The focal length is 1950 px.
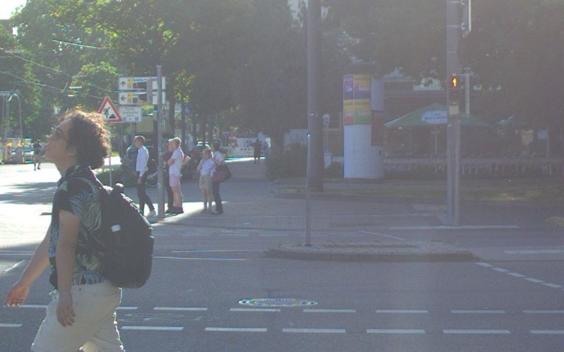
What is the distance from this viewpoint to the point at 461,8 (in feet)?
152

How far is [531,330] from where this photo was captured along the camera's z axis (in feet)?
55.3

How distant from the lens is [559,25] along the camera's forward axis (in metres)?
44.2

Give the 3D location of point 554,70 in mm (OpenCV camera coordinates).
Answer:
(6769, -2610, 48642)

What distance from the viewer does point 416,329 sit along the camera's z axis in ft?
55.4

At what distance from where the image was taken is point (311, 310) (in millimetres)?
18491

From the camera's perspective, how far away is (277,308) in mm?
18706

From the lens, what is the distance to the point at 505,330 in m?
16.9

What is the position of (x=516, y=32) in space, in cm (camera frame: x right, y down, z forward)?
(540, -328, 4492)

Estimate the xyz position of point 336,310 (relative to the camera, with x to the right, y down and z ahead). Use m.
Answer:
(0.51, 1.27, 18.44)

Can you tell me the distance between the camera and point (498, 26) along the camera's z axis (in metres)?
47.1

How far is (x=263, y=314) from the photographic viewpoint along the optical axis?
1814 cm
